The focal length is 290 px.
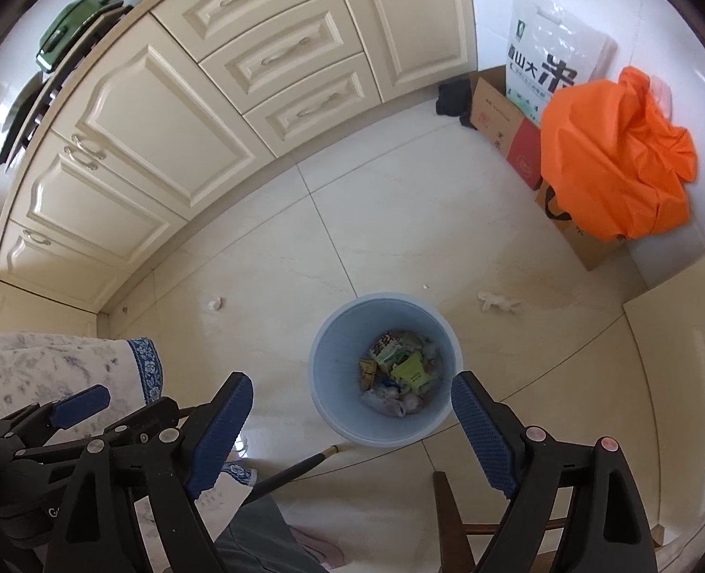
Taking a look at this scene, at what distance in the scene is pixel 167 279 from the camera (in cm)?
98.9

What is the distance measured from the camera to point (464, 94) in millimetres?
774

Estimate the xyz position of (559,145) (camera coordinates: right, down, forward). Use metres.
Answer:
(0.337, -0.234, 0.341)

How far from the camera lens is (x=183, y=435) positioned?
2.65 inches

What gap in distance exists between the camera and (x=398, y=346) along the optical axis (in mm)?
622

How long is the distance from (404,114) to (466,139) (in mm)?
248

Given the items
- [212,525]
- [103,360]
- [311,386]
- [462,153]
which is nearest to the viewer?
[212,525]

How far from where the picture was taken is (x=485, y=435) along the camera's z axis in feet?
0.253

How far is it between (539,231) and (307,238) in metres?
0.658

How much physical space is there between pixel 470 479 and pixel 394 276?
54.1cm

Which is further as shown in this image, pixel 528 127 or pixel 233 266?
pixel 233 266

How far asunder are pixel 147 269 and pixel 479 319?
1252 mm

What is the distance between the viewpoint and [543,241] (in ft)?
2.069

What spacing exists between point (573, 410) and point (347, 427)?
548 mm

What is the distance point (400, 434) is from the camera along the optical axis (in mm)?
412

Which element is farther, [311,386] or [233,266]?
[233,266]

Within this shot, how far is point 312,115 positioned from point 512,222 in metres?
0.659

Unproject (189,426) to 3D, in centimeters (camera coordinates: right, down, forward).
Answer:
(-5.1, 4.3, 7.2)

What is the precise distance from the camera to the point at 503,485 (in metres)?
0.059

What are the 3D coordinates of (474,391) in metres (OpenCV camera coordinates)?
(0.044, 0.037, 0.093)

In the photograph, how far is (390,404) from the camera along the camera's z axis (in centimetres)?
56.5

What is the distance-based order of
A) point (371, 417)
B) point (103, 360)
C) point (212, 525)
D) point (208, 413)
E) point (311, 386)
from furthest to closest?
point (371, 417), point (311, 386), point (103, 360), point (212, 525), point (208, 413)
